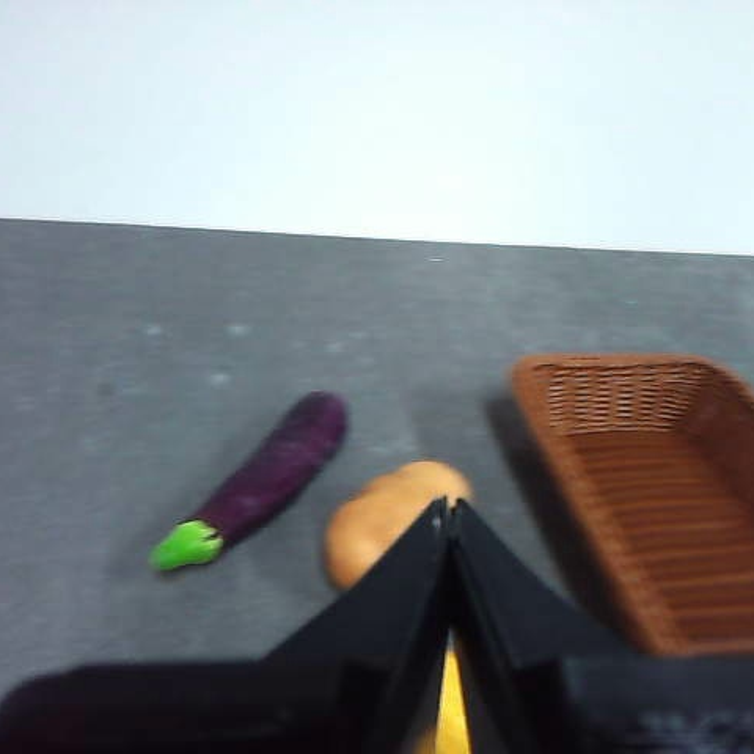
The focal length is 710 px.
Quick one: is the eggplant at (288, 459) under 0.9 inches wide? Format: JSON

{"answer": false}

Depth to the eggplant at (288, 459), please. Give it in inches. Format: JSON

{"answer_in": 17.2}

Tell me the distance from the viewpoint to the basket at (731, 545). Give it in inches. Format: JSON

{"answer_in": 19.3}

